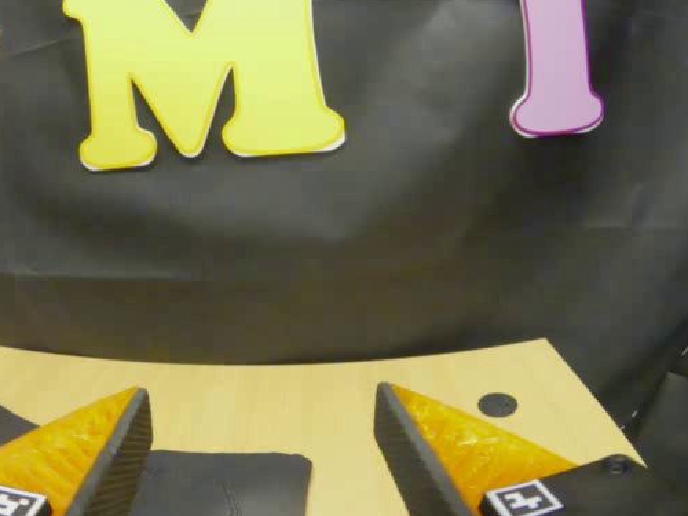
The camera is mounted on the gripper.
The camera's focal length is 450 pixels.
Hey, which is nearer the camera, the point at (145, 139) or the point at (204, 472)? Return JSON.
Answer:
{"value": "point at (204, 472)"}
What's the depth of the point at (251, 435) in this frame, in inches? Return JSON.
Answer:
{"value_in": 21.6}
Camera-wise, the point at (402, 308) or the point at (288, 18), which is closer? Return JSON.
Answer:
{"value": "point at (288, 18)"}
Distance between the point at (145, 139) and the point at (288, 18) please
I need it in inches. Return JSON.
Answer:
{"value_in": 11.2}
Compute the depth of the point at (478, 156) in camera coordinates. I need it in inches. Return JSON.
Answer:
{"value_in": 24.2}
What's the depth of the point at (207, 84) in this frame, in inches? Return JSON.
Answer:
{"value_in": 21.5}
